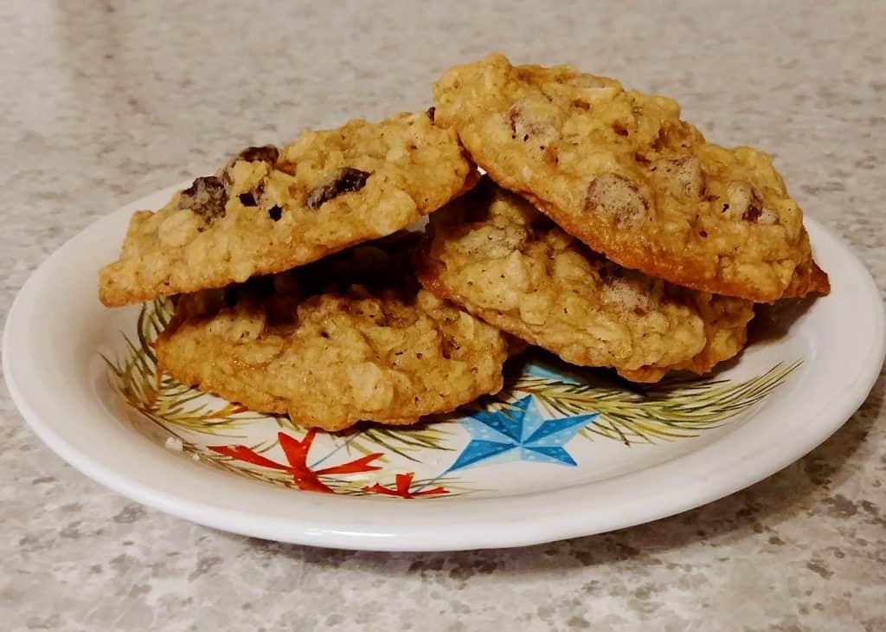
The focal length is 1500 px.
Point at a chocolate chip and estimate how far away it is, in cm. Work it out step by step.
Location: (337, 185)
Endpoints: (307, 202), (367, 172)
Size in pixels = √((367 − 307)² + (202 − 172)²) = 67 px
Actual size ≈ 1.2 cm
Distance from the camera = focal length × actual size ÷ size in pixels = 1500 × 1.2 ÷ 67 = 26.9 cm
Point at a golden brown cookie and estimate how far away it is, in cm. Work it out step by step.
Location: (631, 177)
Endpoints: (442, 78), (825, 277)
Size in pixels = √((825 − 442)² + (277 − 78)²) = 432 px
Actual size ≈ 7.7 cm
Distance from the camera = focal length × actual size ÷ size in pixels = 1500 × 7.7 ÷ 432 = 26.7 cm
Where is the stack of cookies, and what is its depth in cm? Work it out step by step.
Location: (482, 261)
Endpoints: (105, 299), (796, 209)
Size in pixels = √((796 − 105)² + (299 − 209)²) = 697 px
Actual size ≈ 12.7 cm
Distance from the camera = focal length × actual size ÷ size in pixels = 1500 × 12.7 ÷ 697 = 27.3 cm
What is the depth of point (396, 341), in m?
0.278
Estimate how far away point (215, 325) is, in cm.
28.9
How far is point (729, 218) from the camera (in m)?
0.270
